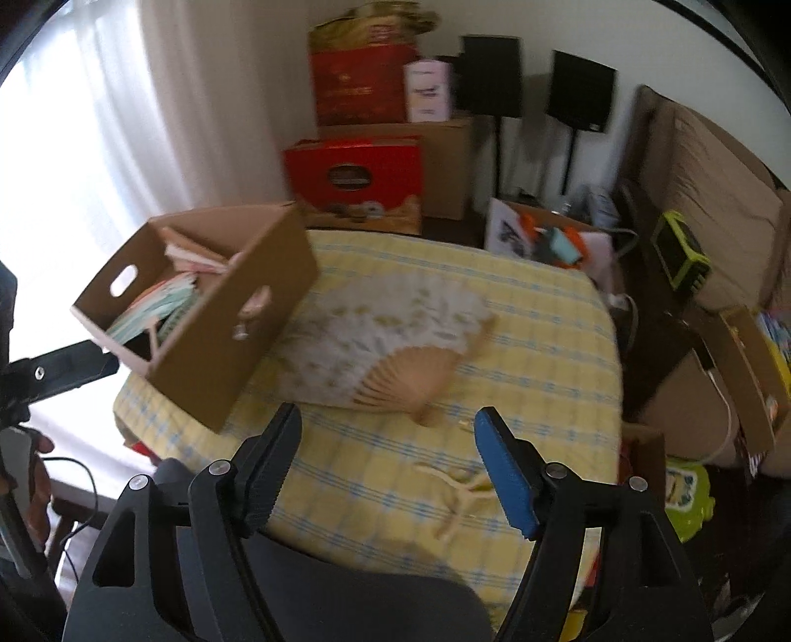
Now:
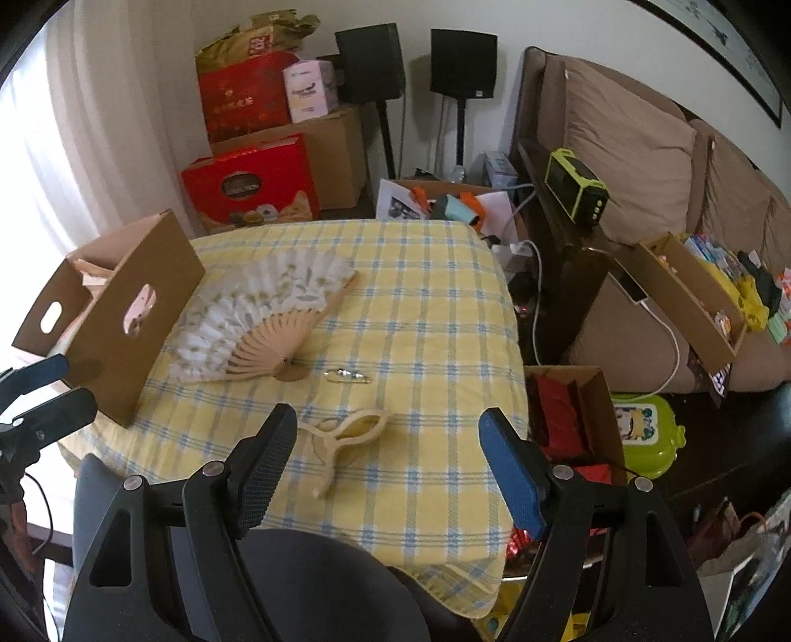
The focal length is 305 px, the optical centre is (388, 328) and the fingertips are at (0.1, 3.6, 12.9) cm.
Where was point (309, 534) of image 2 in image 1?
[423, 574]
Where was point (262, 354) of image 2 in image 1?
[395, 389]
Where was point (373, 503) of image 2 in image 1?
[488, 550]
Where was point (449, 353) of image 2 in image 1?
[570, 418]
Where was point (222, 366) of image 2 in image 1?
[348, 393]
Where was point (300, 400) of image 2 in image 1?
[432, 445]
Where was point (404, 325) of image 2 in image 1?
[534, 383]
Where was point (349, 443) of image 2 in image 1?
[483, 496]
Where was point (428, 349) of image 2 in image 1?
[554, 411]
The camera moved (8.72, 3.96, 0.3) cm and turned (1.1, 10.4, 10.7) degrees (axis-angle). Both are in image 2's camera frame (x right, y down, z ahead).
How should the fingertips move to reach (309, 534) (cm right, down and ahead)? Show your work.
Match in image 1: (423, 574)
Lens distortion: too large to triangulate
Depth by eye ~ 15.1 cm
Right of the camera ~ -4.9 cm
Down from the camera ~ 12.7 cm
From the fingertips = (right, down, depth) - fingertips = (-4.9, 12.7, 15.1) - (0.1, 3.6, 12.9) = (-5.0, 9.1, 2.2) cm
Would closing now pinch that exact spot? no
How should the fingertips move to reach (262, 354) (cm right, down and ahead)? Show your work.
Match in image 1: (395, 389)
Lens distortion: too large to triangulate
Depth by eye ~ 26.9 cm
Right of the camera ~ -11.9 cm
Down from the camera ~ 2.5 cm
From the fingertips = (right, down, depth) - fingertips = (-11.9, 2.5, 26.9) - (0.1, 3.6, 12.9) = (-12.0, -1.1, 14.0) cm
Would closing now pinch that exact spot? no
